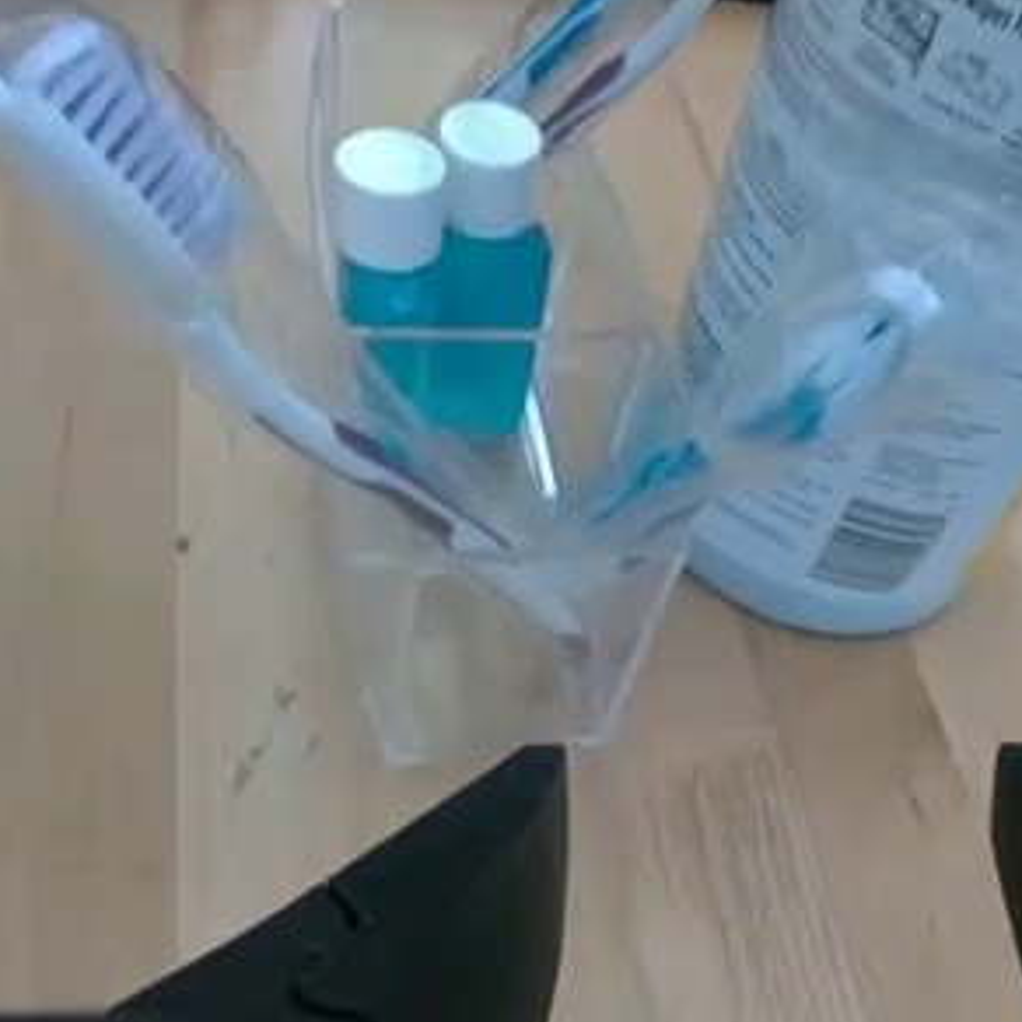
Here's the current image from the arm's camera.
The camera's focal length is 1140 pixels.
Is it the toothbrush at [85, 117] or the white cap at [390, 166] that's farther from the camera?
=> The white cap is further away.
